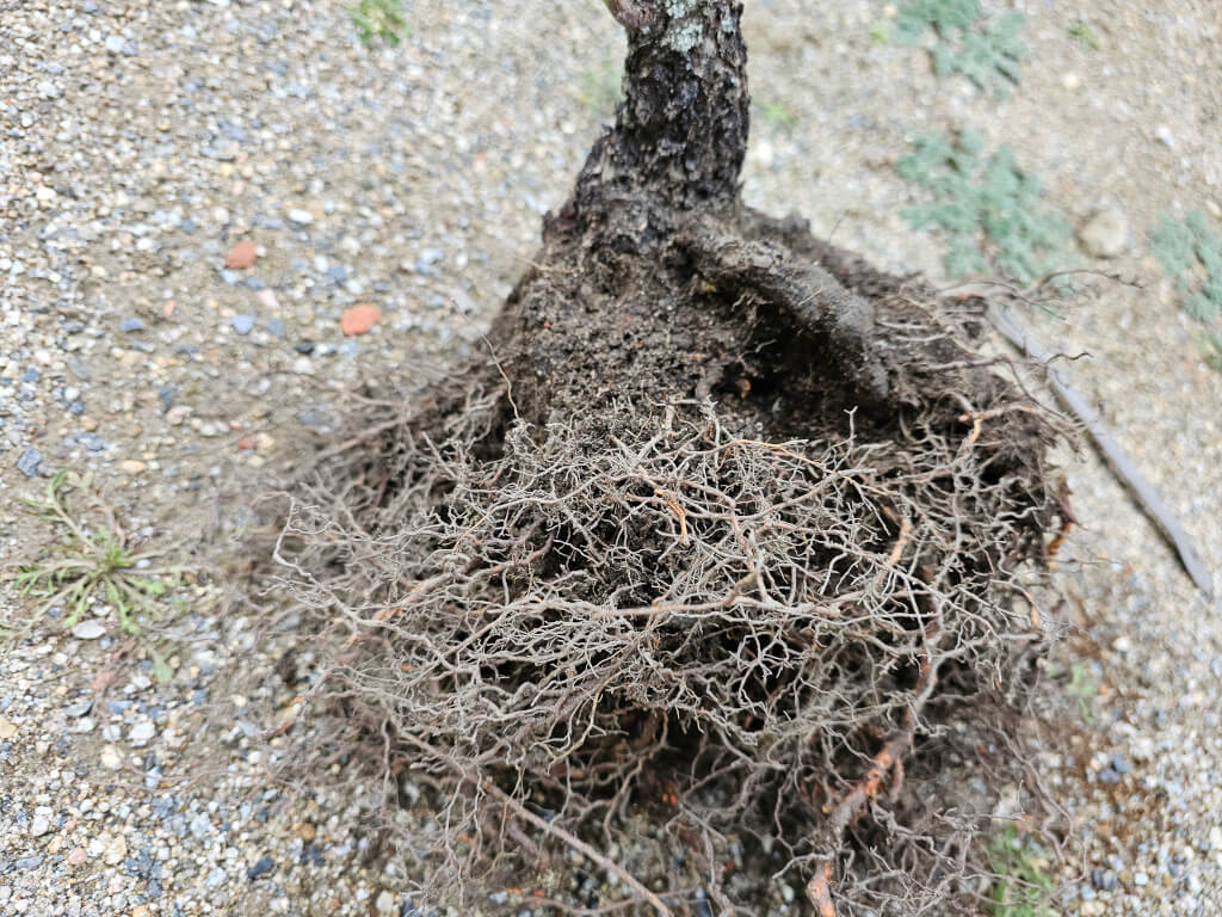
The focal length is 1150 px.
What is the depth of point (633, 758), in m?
0.413
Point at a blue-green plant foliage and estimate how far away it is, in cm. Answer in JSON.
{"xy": [983, 208], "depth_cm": 59.9}
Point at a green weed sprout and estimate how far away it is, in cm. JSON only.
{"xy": [93, 568], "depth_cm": 42.5}
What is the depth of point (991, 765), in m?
0.439
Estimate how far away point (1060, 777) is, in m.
0.458
